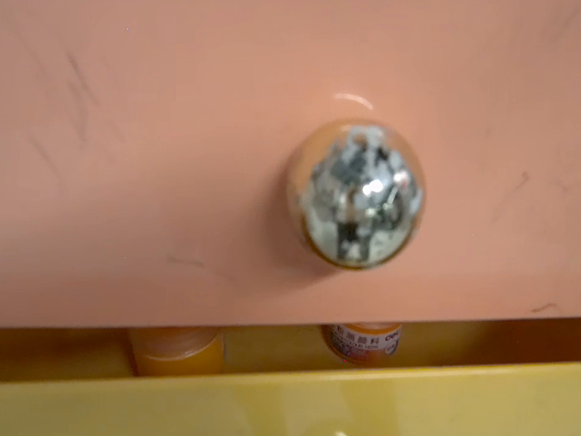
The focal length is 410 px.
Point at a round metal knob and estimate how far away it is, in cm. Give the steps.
Location: (353, 179)
Endpoints: (288, 194), (423, 194)
Size in pixels = 423 - 288 = 135 px
Physical size ≈ 2.1 cm
Depth = focal length · physical size / size in pixels = 410 · 2.1 / 135 = 6.4 cm
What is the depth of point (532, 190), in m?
0.078
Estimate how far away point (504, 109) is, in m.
0.069
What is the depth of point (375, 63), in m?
0.063
